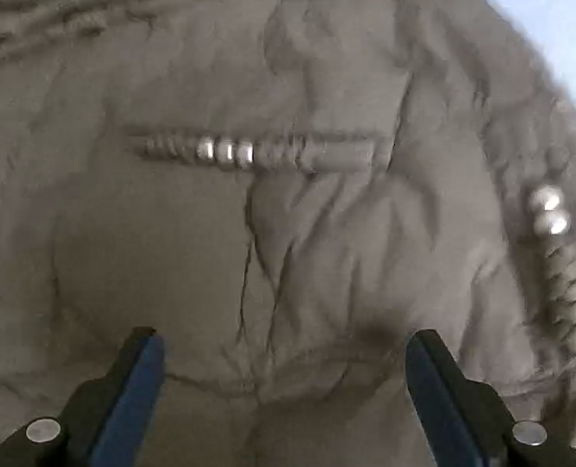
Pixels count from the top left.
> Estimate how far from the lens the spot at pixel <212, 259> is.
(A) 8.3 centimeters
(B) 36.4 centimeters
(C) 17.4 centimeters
(C)
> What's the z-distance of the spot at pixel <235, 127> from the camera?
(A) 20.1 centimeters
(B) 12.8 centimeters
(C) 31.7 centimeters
(A)
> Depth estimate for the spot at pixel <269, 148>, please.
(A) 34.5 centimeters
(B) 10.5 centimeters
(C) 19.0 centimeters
(C)
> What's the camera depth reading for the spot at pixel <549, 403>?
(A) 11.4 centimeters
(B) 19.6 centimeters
(A)
